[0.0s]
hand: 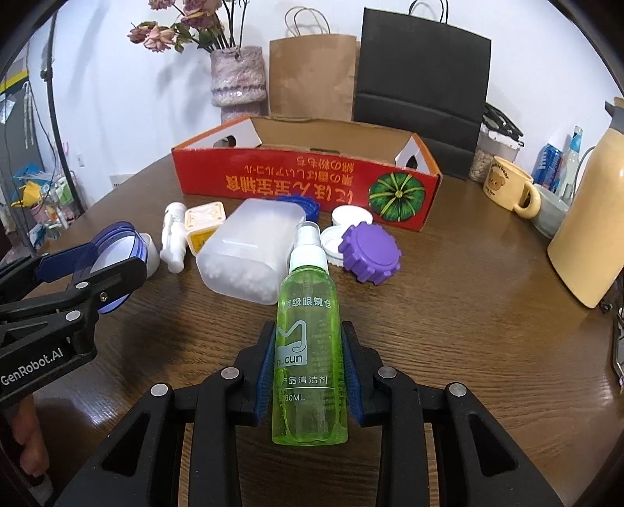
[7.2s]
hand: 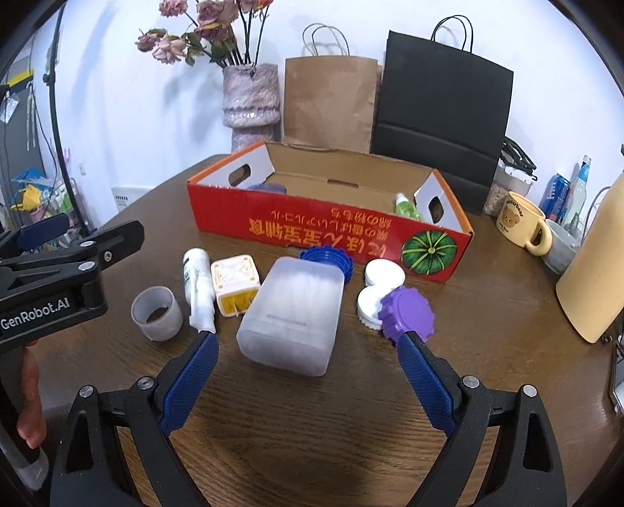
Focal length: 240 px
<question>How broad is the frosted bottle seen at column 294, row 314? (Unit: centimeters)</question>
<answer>6.0cm or so.</answer>
